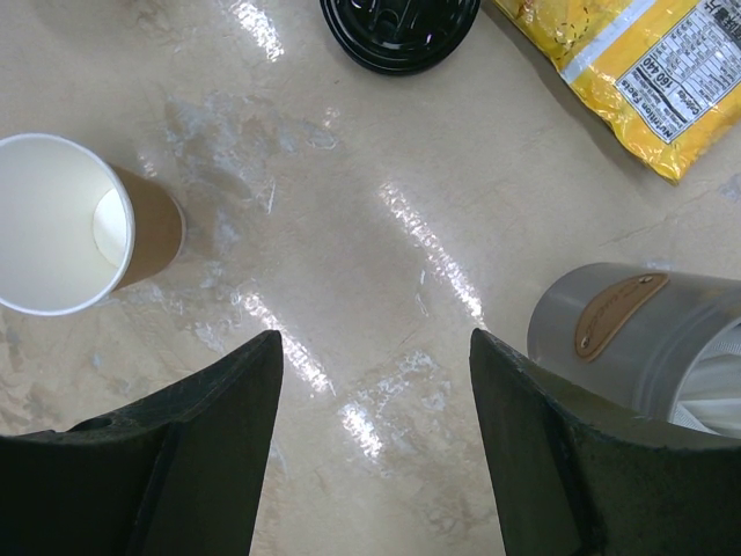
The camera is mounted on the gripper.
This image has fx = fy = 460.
Which is closer to the hand's fingertips, the kraft cup seen at (88, 228) or the black lid? Answer in JSON.

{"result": "black lid"}

how far to the yellow snack packet from the fingertips
(Unit: m) No need to be exact. Answer in JSON.

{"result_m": 0.25}

